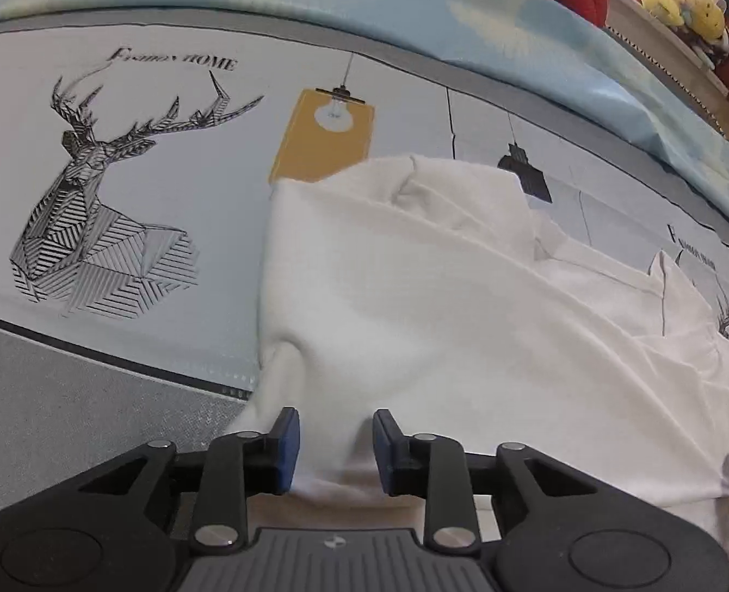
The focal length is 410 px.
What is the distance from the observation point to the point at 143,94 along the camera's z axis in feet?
0.819

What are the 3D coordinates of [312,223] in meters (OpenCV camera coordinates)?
(-0.024, -0.034, 0.183)

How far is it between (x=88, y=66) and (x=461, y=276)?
0.351 m

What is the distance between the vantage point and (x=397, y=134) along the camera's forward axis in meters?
0.296

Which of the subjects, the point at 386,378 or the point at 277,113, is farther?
the point at 277,113

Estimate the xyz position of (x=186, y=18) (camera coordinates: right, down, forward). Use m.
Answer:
(-0.173, -0.288, 0.313)

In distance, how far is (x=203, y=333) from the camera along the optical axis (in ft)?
0.619

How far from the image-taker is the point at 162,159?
0.746 ft

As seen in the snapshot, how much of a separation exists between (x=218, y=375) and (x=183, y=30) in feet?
1.102

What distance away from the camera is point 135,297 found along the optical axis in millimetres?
186

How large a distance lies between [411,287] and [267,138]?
0.508 ft

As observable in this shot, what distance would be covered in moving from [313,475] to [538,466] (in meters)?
0.094

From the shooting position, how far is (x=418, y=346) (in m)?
0.173

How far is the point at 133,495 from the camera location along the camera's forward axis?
0.062 metres

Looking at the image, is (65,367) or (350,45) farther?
(350,45)

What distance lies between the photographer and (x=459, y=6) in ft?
1.334

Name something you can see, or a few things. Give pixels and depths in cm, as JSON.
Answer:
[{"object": "printed bed sheet", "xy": [131, 174], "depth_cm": 21.7}, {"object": "small white garment", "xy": [436, 305], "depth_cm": 18.1}, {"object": "light blue blanket", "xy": [403, 6], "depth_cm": 37.9}]
